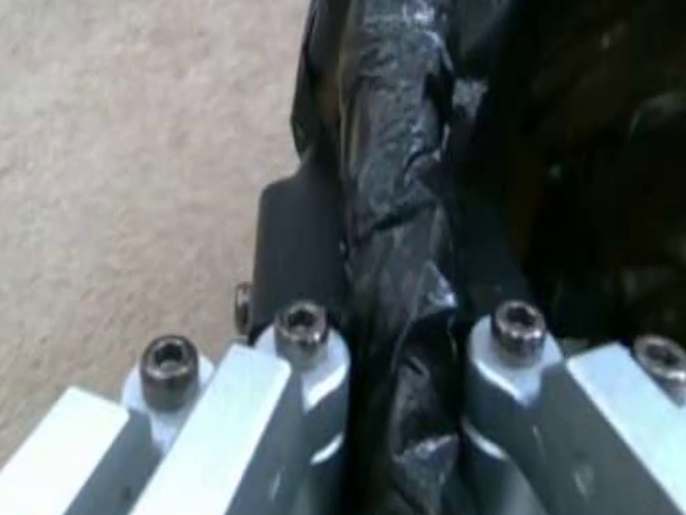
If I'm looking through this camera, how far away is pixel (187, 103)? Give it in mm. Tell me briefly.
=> 420 mm, roughly.
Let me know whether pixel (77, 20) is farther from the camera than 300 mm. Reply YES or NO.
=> YES
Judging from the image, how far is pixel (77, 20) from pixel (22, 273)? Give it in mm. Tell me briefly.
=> Estimated: 140 mm.
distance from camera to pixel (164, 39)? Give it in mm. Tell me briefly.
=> Roughly 432 mm.
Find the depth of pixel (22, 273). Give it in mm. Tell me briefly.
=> It's 365 mm away.
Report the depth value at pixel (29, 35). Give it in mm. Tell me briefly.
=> Its depth is about 415 mm.
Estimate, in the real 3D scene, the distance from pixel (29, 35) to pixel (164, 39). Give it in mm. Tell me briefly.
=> I'd say 88 mm.
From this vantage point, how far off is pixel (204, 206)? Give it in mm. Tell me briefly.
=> Roughly 399 mm from the viewpoint.
